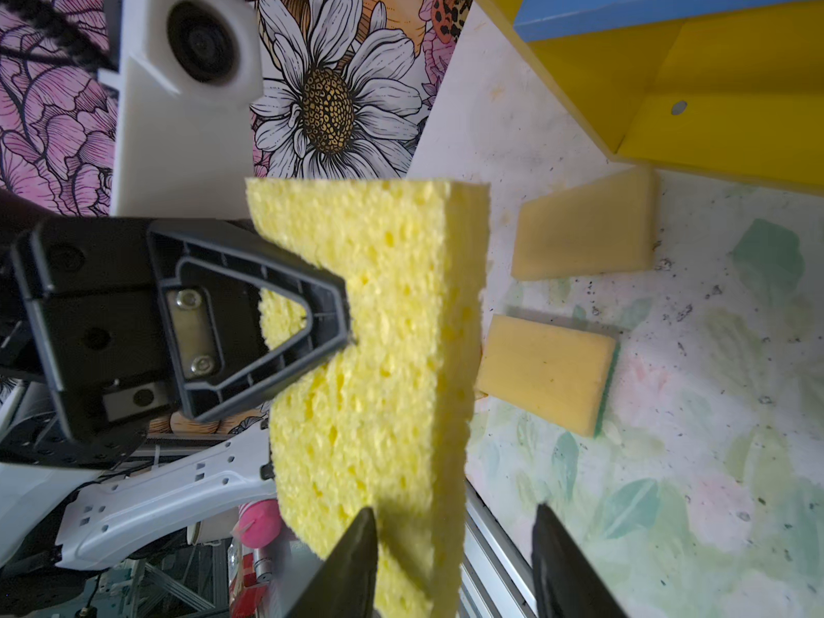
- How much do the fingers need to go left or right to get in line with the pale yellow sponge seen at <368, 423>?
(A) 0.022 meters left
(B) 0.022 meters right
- A
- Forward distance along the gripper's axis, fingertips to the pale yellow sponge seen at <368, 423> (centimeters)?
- 1.2 centimeters.
